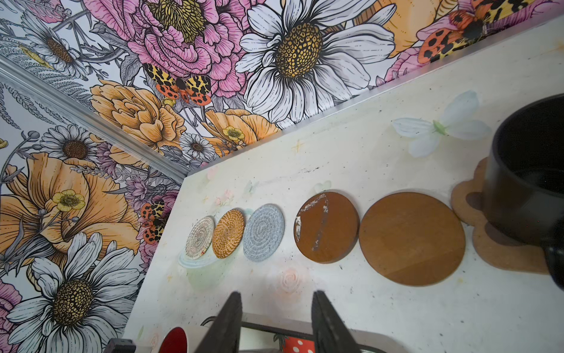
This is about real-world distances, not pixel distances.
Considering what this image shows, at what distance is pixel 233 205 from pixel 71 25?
0.48 metres

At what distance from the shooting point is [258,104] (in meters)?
0.51

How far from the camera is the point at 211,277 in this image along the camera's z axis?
1.401 feet

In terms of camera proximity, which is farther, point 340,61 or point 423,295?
point 340,61

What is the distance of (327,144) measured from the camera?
1.367 ft

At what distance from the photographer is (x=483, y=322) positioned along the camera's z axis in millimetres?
188

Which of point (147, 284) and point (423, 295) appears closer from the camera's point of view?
point (423, 295)

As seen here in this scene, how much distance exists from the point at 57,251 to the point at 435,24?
95.3cm

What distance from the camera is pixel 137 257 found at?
2.117 ft

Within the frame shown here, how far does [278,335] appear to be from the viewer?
27.4 cm

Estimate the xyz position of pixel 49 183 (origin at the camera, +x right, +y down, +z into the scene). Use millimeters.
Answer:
(-632, 18, 525)

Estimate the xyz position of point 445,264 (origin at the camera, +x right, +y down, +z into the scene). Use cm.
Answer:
(17.5, 8.9, 21.6)

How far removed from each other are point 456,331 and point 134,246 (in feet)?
2.65

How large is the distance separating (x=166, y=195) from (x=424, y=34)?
85.6 cm

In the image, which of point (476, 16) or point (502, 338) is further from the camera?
point (476, 16)

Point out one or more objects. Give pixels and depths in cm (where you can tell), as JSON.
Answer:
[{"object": "paw coaster", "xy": [479, 240], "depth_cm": 21.4}, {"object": "black cup", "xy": [528, 171]}]

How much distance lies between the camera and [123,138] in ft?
2.21

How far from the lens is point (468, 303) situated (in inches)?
7.86
